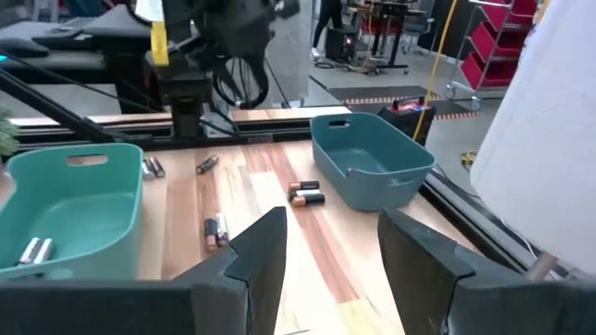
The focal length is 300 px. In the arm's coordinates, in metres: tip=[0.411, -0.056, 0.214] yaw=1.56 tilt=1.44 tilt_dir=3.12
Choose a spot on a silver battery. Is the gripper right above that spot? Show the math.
Silver battery: pixel (44, 254)
Where the gripper would land: below the image
Error right in the image: about -0.278 m
Error up in the image: about 0.154 m
Image right, in the arm's axes = (cos(yaw), sin(yaw)) = (cos(1.56), sin(1.56)) = (0.011, 1.000)
Image up, in the arm's axes = (-sin(yaw), cos(yaw)) = (-1.000, 0.011)
Move = error right * image right + error up * image up = -0.278 * (0.011, 1.000) + 0.154 * (-1.000, 0.011) = (-0.157, -0.276) m
Target = tip + move = (0.411, -0.056) + (-0.157, -0.276) = (0.254, -0.332) m
Distance to move = sqrt((-0.157)^2 + (-0.276)^2) = 0.318 m
Lined up (within 0.02 m)? 0.318 >= 0.02, so no
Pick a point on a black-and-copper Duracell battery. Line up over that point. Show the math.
Black-and-copper Duracell battery: pixel (209, 222)
Where the gripper would land: below the image
Error right in the image: about -0.115 m
Error up in the image: about 0.224 m
Image right, in the arm's axes = (cos(yaw), sin(yaw)) = (cos(1.56), sin(1.56)) = (0.011, 1.000)
Image up, in the arm's axes = (-sin(yaw), cos(yaw)) = (-1.000, 0.011)
Move = error right * image right + error up * image up = -0.115 * (0.011, 1.000) + 0.224 * (-1.000, 0.011) = (-0.225, -0.113) m
Target = tip + move = (0.411, -0.056) + (-0.225, -0.113) = (0.186, -0.169) m
Distance to move = sqrt((-0.225)^2 + (-0.113)^2) = 0.252 m
Lined up to begin with (within 0.02 m)? 0.252 >= 0.02, so no
